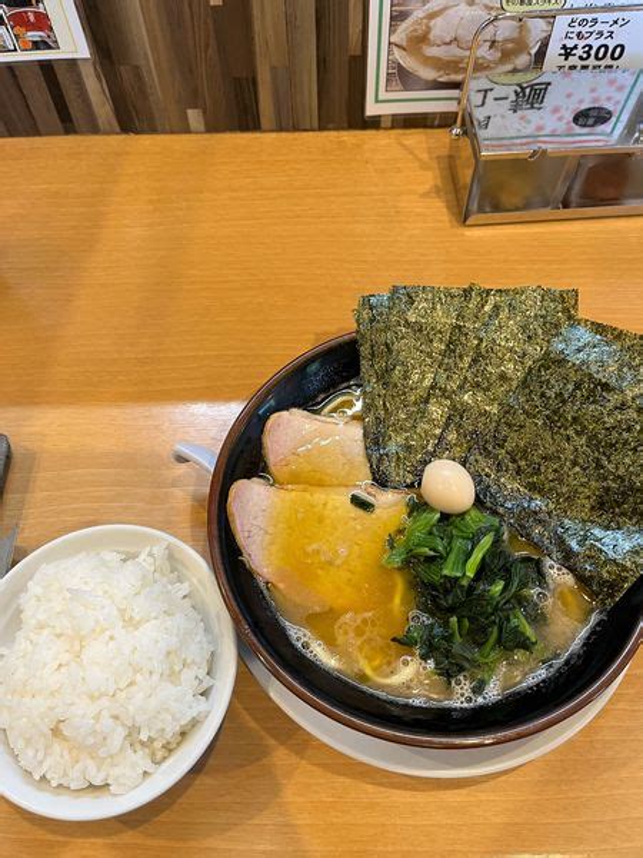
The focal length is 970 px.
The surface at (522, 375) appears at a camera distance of 49.1 cm.
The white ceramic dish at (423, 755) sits 43.8 cm from the camera.
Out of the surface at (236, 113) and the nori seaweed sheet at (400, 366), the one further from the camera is the surface at (236, 113).
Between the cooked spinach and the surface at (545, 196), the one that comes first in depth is the cooked spinach.
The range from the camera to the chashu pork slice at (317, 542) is 47.7 cm.
